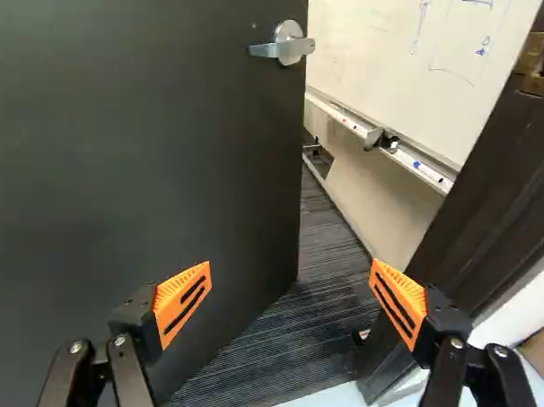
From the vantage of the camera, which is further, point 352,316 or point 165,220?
point 352,316

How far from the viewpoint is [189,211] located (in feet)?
1.826

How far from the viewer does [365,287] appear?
1081 mm

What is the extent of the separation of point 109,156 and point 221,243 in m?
0.367

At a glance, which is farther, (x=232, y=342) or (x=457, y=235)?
(x=232, y=342)

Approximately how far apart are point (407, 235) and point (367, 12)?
98.2 centimetres

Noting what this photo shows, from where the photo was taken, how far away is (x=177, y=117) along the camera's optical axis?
450mm

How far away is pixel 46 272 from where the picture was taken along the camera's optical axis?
42.4 cm

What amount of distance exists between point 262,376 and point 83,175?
2.958ft

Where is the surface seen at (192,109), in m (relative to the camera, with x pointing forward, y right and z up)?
(0.461, -0.162, 0.191)

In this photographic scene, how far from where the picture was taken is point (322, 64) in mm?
1392

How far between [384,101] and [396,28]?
23.5cm

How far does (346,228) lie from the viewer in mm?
1449

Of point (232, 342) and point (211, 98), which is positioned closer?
point (211, 98)

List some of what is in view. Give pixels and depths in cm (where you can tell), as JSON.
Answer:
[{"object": "brass-coloured strike plate", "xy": [539, 58]}, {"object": "long pale tray", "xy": [349, 124], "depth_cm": 108.0}, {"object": "white wall-mounted whiteboard", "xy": [395, 47], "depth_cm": 78.2}]

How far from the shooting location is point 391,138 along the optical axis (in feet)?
2.743

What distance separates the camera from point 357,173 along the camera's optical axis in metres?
1.386

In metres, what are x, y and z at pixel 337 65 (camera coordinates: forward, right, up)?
(1.201, 0.363, 0.755)
